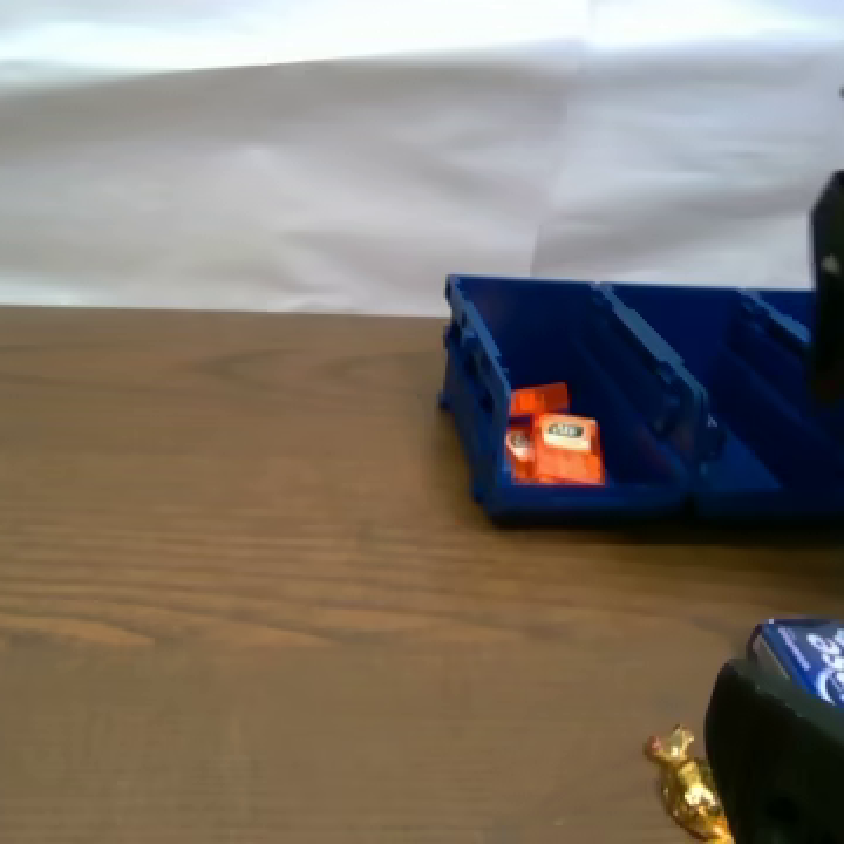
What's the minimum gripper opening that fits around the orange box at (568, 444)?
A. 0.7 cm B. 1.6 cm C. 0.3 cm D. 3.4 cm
D
